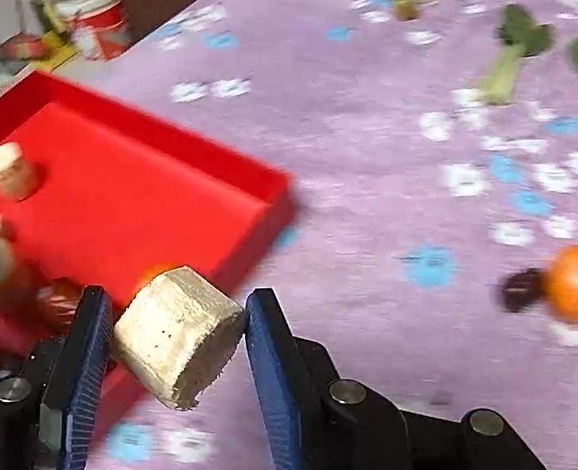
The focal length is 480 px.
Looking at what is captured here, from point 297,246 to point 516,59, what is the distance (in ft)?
0.81

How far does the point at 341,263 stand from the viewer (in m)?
0.25

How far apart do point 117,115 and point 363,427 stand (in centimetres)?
27.5

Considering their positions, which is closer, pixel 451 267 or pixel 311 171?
pixel 451 267

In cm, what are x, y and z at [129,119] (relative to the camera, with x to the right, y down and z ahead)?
(-10.3, -7.5, 29.0)

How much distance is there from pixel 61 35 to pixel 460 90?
2.09 meters

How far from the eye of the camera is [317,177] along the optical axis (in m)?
0.28

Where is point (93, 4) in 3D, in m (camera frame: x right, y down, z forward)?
(-0.743, -0.914, 1.597)

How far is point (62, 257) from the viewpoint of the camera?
0.25m

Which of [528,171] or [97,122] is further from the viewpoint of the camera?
[97,122]

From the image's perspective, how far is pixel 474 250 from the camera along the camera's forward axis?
244mm

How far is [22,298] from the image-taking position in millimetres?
228

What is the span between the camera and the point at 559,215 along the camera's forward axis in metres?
0.25

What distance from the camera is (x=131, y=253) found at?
254 millimetres

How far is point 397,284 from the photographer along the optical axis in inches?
9.35

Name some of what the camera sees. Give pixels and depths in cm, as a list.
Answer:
- purple floral tablecloth [413, 185]: 27.5 cm

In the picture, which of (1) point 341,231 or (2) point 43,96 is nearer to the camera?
(1) point 341,231

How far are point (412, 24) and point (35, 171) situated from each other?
335 mm
